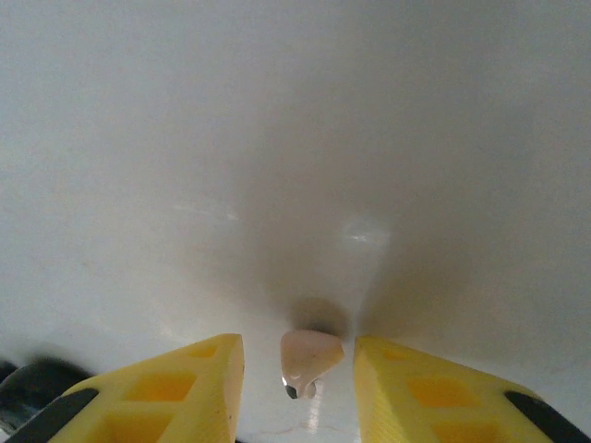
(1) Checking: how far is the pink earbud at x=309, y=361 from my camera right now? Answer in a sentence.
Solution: That's 8.9 cm.
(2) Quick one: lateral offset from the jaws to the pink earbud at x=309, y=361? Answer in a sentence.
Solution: That's 0.3 cm right.
